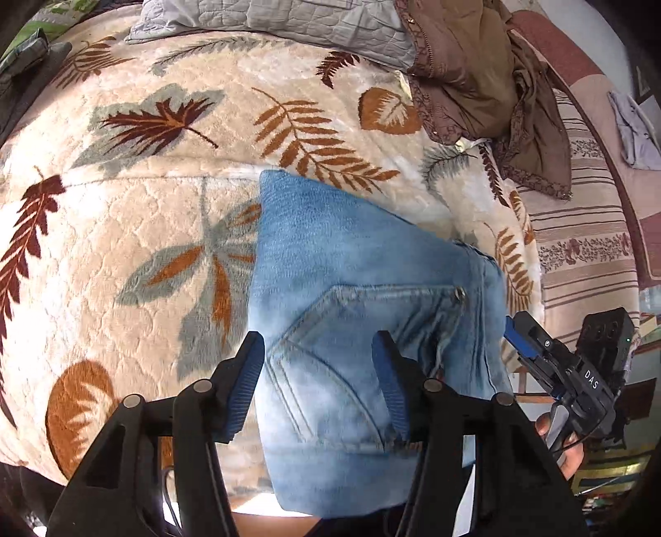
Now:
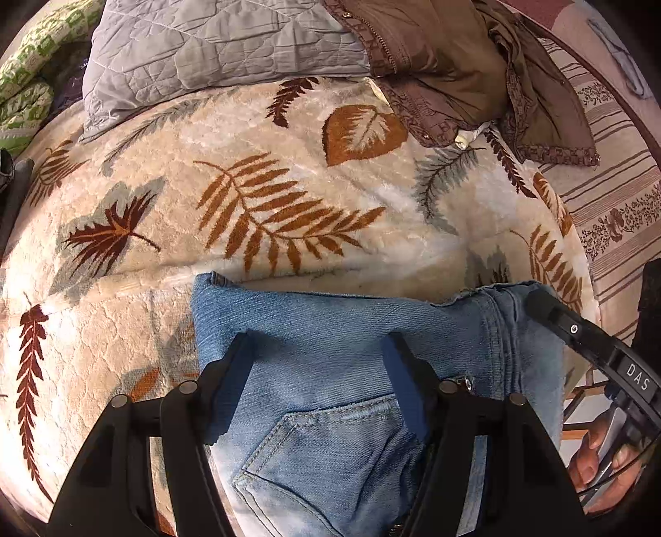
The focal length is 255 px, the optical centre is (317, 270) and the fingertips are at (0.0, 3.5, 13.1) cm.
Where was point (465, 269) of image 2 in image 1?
[450, 234]
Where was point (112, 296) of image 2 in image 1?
[161, 174]
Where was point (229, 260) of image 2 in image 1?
[287, 169]
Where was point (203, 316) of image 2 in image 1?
[281, 196]
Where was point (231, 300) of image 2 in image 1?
[313, 188]
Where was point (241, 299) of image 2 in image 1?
[322, 189]
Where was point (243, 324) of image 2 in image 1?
[322, 207]
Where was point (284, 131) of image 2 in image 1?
[330, 91]
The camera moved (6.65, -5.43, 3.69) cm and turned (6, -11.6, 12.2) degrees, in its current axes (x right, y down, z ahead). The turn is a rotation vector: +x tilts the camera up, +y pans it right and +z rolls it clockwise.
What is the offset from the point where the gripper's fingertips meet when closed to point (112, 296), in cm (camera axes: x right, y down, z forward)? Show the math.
In image 1: (161, 174)
Lens distortion: too large to triangulate
Depth ~ 15.6 cm
Right of the camera ~ -16.6 cm
Down from the camera ~ 2.1 cm
From the fingertips = (right, down, depth) - fingertips = (-16.6, 2.1, 15.6) - (0.0, 3.5, 13.1) = (-16.6, -1.4, 2.5) cm
Between the fingers? no
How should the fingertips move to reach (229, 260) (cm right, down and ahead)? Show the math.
In image 1: (287, 169)
Lens distortion: small
Without the rotation = (287, 169) rotated by (-6, 11.6, -12.2) degrees = (322, 202)
Shift in x = 322 - 229 = 93 px
Pixels from centre = 322 - 317 = 5 px
Depth = (focal length * move right - pixels from centre * move ahead) / shift = (255 * 6.65 - 5 * 3.69) / 93 = (1695.75 - 18.45) / 93 = 1677.3 / 93 = 18.0 cm
Right of the camera ~ -6.5 cm
Down from the camera ~ -0.8 cm
From the fingertips = (right, down, depth) - fingertips = (-6.5, -0.8, 18.0) - (0.0, 3.5, 13.1) = (-6.5, -4.3, 4.9) cm
Between the fingers? no
